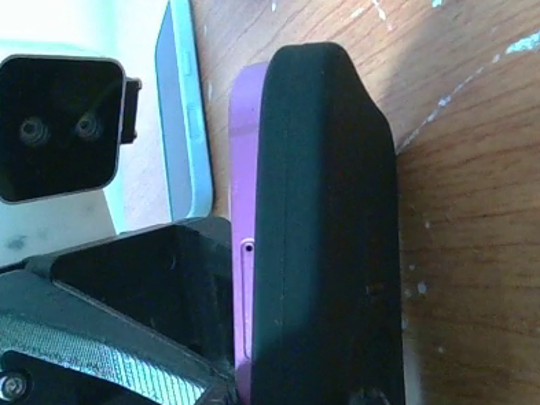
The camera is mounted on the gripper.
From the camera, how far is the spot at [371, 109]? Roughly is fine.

roughly 12 centimetres

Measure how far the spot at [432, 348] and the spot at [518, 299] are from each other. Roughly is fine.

roughly 3 centimetres

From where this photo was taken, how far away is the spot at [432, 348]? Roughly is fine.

roughly 14 centimetres

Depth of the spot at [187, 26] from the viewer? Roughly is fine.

roughly 34 centimetres

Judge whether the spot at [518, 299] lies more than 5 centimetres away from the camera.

yes

